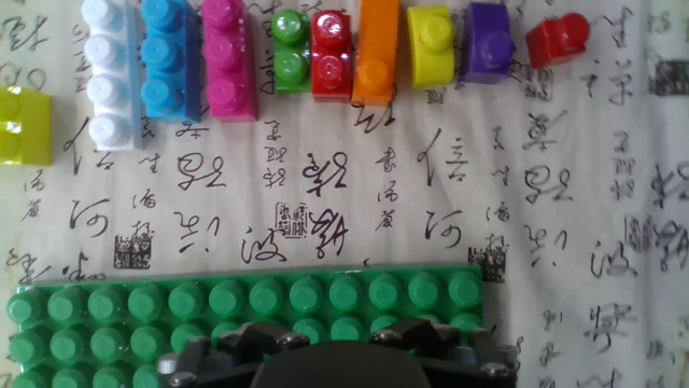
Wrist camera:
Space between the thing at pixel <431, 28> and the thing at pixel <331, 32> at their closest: 5 centimeters
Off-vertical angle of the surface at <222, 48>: 85°
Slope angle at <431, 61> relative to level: 36°
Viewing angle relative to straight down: 0°
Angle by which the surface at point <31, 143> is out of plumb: 9°
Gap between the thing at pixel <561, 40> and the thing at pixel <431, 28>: 7 centimeters
